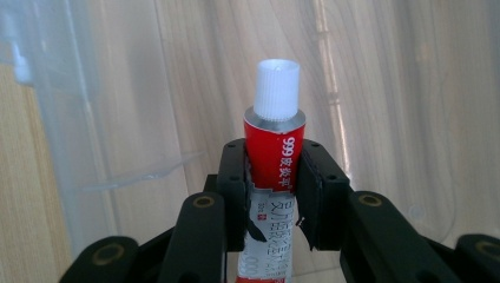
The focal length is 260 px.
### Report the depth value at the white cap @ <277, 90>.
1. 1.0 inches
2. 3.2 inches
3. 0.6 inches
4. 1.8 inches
2. 3.2 inches

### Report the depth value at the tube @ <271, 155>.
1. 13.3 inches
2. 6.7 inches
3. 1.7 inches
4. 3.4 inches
4. 3.4 inches

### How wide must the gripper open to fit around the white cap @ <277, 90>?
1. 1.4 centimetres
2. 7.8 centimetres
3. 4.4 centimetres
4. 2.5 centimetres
1. 1.4 centimetres

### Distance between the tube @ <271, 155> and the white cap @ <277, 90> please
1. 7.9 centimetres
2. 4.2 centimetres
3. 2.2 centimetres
3. 2.2 centimetres

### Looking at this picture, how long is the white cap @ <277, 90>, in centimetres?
2.0 centimetres

